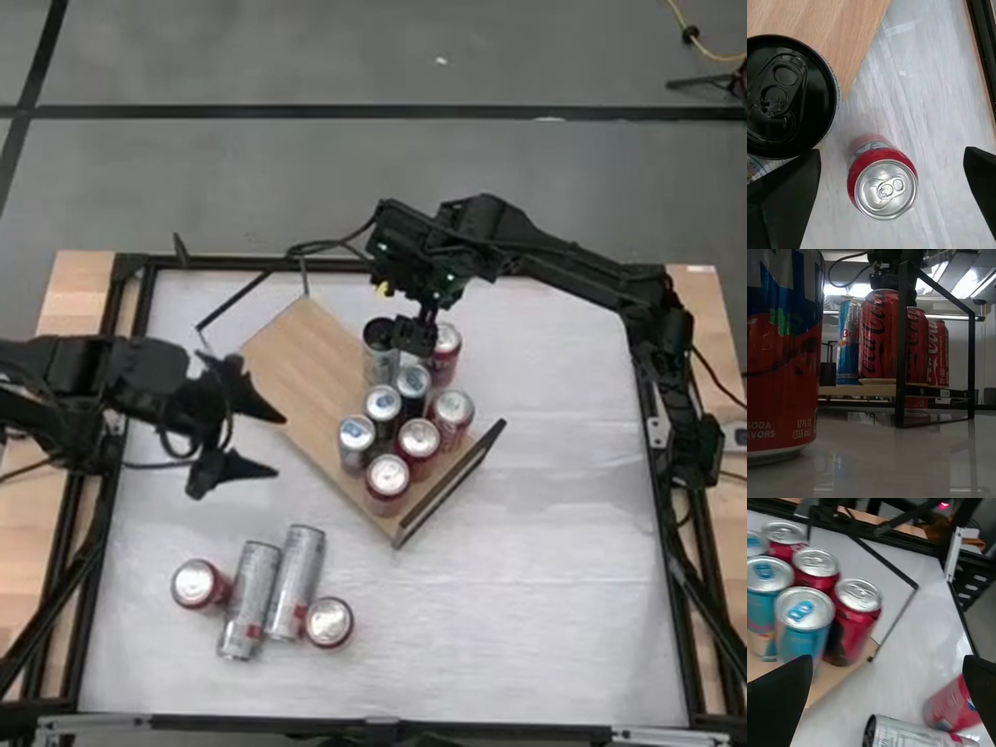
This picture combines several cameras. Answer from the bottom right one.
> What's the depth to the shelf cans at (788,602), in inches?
~7.9 in
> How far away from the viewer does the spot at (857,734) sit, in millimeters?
~311 mm
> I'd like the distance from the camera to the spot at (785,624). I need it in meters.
~0.191 m
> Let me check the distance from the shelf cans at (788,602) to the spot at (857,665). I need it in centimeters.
~16.0 cm
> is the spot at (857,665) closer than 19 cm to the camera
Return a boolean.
false
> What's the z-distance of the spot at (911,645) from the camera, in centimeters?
~45.4 cm
